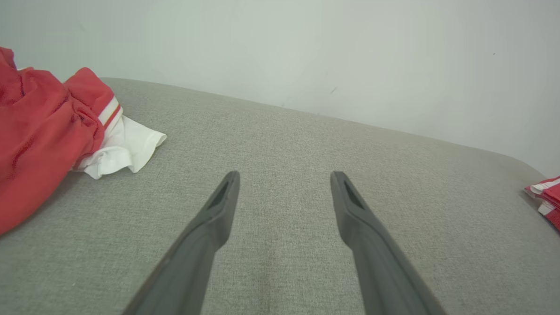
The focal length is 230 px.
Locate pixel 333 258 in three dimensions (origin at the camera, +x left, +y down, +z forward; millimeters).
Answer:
(-44, 83, 190)

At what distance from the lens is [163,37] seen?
1.599 ft

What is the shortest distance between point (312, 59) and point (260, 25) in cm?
13.9

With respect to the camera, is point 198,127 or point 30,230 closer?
point 30,230

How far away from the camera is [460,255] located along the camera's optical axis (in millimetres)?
225

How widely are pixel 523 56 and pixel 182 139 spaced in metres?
0.830

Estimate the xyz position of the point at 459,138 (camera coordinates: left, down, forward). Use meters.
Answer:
(-0.551, -0.059, 0.695)

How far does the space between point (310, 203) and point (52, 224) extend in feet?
0.672

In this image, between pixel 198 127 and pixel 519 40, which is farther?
pixel 519 40

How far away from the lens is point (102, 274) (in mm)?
147

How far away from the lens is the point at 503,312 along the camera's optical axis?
189 millimetres

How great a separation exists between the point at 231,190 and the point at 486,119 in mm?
856

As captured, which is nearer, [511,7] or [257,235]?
[257,235]

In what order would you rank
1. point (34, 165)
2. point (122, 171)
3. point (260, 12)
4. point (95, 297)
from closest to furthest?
point (95, 297) < point (34, 165) < point (122, 171) < point (260, 12)

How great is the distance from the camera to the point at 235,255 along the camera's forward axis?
0.175m

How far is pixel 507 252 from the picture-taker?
24.6 cm

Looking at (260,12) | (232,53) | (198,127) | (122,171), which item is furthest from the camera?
(232,53)

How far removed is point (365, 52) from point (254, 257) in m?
0.528

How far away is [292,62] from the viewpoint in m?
0.535

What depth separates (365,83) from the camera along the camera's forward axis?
57.6 cm

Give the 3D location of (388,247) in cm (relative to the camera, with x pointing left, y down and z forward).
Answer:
(-3.1, 2.5, 6.5)

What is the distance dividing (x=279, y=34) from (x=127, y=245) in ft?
1.579

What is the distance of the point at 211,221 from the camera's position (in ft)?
0.261
